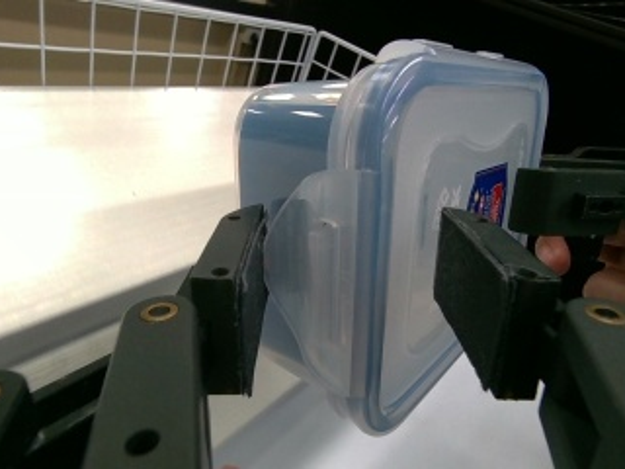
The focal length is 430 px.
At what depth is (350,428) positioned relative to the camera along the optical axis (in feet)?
1.140

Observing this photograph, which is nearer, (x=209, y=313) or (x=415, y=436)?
(x=209, y=313)

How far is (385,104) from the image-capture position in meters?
0.087

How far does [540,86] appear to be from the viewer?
168mm

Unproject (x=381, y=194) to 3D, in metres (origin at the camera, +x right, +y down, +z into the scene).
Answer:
(0.015, -0.009, 0.090)

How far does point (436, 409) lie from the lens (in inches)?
15.41

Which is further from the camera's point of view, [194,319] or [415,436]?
[415,436]

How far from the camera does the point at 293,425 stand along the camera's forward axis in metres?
0.333

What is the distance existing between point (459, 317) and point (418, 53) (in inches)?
2.31

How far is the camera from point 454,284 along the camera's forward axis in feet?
0.295

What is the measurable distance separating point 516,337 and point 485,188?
94 millimetres

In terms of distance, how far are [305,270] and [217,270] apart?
28mm

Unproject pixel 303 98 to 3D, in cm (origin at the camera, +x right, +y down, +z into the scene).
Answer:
(-0.2, -3.3, 10.4)

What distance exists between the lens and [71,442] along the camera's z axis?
61 millimetres

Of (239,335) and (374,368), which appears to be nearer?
(239,335)

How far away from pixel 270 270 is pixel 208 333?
35 mm

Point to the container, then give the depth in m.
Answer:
(405, 196), 0.100 m

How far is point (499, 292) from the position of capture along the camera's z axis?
7.1 cm
